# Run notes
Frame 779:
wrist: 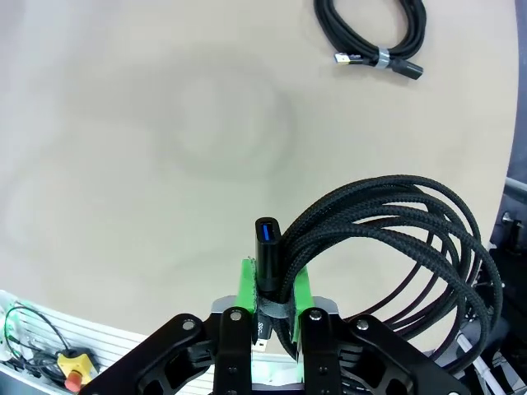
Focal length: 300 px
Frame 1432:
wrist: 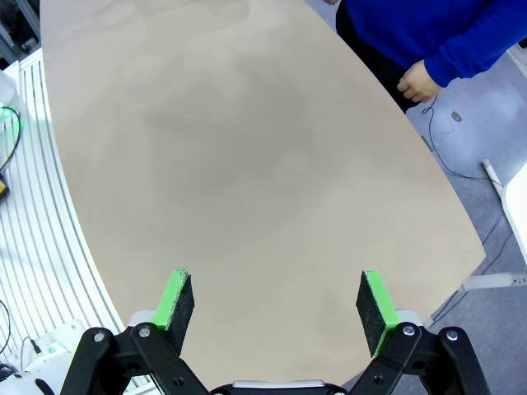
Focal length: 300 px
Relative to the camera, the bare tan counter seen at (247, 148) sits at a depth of 18.3 inches.
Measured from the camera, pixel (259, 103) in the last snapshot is 19.3 inches away.
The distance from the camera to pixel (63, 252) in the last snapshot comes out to 20.8 inches.
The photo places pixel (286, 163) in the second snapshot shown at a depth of 18.3 inches.
